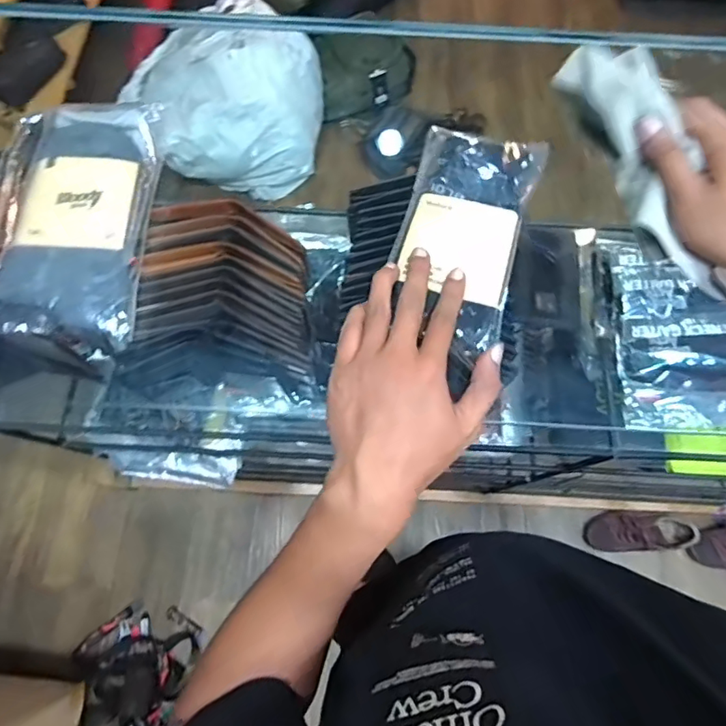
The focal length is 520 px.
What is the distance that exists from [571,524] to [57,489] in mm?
1393

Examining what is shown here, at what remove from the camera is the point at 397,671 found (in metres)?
0.334

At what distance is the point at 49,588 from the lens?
1.399 meters

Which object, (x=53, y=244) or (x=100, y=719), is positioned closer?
(x=53, y=244)

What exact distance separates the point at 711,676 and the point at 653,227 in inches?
10.38

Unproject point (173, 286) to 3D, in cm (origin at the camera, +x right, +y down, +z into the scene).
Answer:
(-22.6, -9.3, 61.6)

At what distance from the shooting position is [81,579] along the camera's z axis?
56.02 inches

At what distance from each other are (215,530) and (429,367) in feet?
4.590

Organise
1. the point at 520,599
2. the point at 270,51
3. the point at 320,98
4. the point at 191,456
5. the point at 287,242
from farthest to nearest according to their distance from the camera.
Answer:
the point at 320,98 → the point at 270,51 → the point at 191,456 → the point at 287,242 → the point at 520,599

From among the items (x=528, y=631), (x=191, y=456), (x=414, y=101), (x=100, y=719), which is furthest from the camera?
(x=414, y=101)

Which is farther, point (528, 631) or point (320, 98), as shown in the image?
point (320, 98)

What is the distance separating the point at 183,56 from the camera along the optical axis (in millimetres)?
1515

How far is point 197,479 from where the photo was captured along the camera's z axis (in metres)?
0.972

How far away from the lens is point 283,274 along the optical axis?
2.081 feet

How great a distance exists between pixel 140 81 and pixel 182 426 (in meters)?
1.236

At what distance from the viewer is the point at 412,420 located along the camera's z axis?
0.339 meters

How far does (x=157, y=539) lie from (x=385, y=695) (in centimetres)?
131.5

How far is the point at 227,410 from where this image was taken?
954mm

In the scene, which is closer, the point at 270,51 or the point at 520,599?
the point at 520,599

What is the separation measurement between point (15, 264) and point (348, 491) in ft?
0.992

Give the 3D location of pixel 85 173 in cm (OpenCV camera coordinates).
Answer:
(-22.4, -15.4, 41.0)

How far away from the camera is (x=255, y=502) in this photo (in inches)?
63.84

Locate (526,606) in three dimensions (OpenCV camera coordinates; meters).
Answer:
(0.111, 0.164, 0.366)
